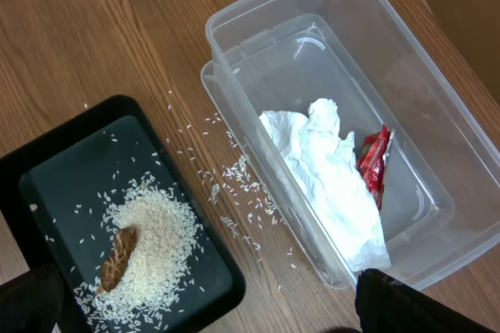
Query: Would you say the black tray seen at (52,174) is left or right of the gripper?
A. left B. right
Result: A. left
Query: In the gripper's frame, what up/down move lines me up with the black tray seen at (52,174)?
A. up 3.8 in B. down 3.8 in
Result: B. down 3.8 in
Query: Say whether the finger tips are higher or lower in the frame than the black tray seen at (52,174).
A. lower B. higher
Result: A. lower
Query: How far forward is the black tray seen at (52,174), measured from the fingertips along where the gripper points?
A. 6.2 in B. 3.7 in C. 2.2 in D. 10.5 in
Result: D. 10.5 in
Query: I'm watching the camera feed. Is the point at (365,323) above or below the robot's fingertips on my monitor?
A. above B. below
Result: B. below
